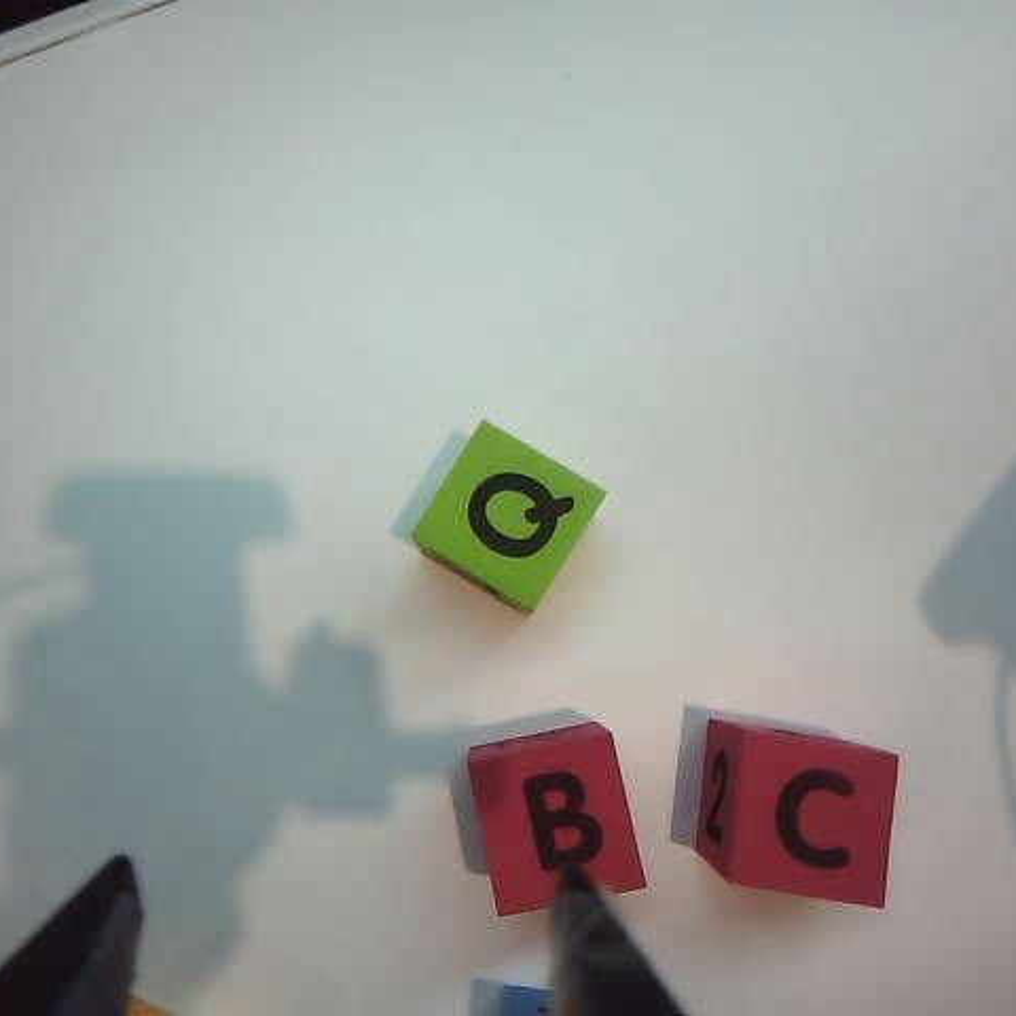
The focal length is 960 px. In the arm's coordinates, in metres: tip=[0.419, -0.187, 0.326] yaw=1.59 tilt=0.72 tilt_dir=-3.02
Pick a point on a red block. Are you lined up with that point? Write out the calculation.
Red block: at (549, 788)
Where the gripper would land if lowered straight down: (465, 765)
Error right in the picture ≈ 0.028 m
Error up in the picture ≈ -0.007 m
Picture right, in the arm's axes = (cos(yaw), sin(yaw)) = (cos(1.59), sin(1.59)) = (-0.019, 1.000)
Picture up, in the arm's axes = (-sin(yaw), cos(yaw)) = (-1.000, -0.019)
Move = error right * picture right + error up * picture up = 0.028 * (-0.019, 1.000) + (-0.007) * (-1.000, -0.019) = (0.006, 0.028) m
Target = tip + move = (0.419, -0.187) + (0.006, 0.028) = (0.425, -0.159) m
Distance to move = sqrt(0.006^2 + 0.028^2) = 0.029 m
Lined up (within 0.02 m)? 0.029 >= 0.02, so no
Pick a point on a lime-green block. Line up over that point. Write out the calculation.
Lime-green block: at (506, 517)
Where the gripper would land if lowered straight down: (465, 765)
Error right in the picture ≈ 0.013 m
Error up in the picture ≈ 0.086 m
Picture right, in the arm's axes = (cos(yaw), sin(yaw)) = (cos(1.59), sin(1.59)) = (-0.019, 1.000)
Picture up, in the arm's axes = (-sin(yaw), cos(yaw)) = (-1.000, -0.019)
Move = error right * picture right + error up * picture up = 0.013 * (-0.019, 1.000) + 0.086 * (-1.000, -0.019) = (-0.086, 0.011) m
Target = tip + move = (0.419, -0.187) + (-0.086, 0.011) = (0.333, -0.176) m
Distance to move = sqrt((-0.086)^2 + 0.011^2) = 0.087 m
Lined up already (within 0.02 m)? 0.087 >= 0.02, so no
